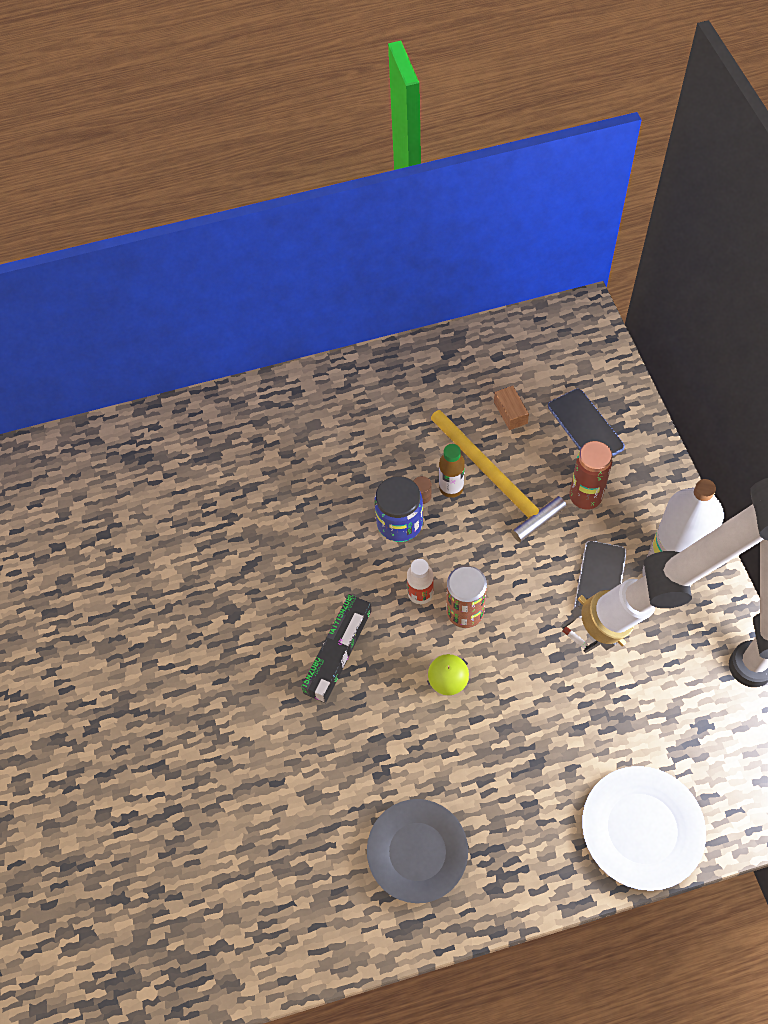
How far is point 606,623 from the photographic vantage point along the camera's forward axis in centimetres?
156.4

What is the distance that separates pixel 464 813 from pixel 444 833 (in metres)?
0.047

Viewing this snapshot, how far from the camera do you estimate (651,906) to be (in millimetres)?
2520

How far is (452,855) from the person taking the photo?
1.693 m

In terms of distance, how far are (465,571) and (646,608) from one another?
370 millimetres

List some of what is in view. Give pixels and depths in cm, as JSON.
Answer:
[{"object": "jar", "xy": [398, 509], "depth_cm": 187.9}, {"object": "phone", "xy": [584, 421], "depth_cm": 206.2}]

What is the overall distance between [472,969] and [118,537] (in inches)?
51.39

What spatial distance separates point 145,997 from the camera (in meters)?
1.624

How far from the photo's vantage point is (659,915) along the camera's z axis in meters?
2.510

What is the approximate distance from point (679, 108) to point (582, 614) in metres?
0.928

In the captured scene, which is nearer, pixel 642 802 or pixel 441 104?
pixel 642 802

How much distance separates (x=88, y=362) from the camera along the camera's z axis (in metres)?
2.010

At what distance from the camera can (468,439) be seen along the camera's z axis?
6.686 ft

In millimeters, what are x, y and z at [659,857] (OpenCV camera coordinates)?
(428, 537, 1682)

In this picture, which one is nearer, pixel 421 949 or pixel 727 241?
pixel 421 949

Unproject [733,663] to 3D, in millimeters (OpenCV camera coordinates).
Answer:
(581, 252, 1798)

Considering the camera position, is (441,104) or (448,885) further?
(441,104)

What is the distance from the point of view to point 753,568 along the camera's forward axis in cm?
209.0
